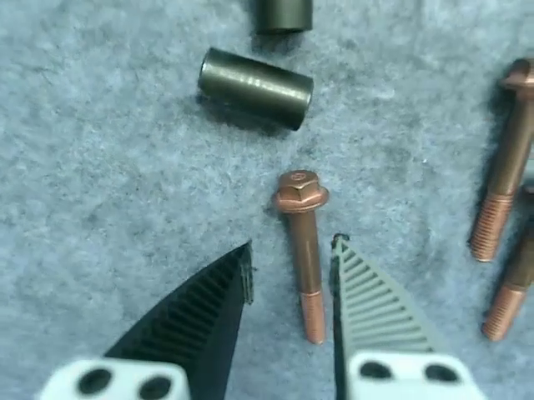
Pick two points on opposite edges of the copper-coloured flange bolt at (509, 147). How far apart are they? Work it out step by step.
Physical size ≈ 7.3 cm
Endpoints: (488, 261), (527, 59)
Size in pixels = √((527 − 488)² + (261 − 59)²) = 206 px
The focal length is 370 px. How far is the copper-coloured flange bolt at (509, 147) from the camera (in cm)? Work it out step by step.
Depth = focal length × physical size ÷ size in pixels = 370 × 7.3 ÷ 206 = 13.1 cm
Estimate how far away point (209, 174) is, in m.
0.14
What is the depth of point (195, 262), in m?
0.15
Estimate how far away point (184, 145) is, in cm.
13.4
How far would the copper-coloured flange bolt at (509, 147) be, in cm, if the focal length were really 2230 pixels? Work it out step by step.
Depth = focal length × physical size ÷ size in pixels = 2230 × 7.3 ÷ 206 = 79.0 cm
